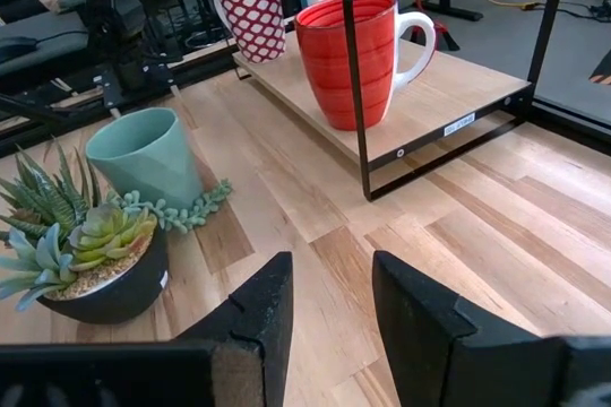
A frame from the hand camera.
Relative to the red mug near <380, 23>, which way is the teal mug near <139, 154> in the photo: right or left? left
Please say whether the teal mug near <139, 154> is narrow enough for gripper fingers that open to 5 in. yes
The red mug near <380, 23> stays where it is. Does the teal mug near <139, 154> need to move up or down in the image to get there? up
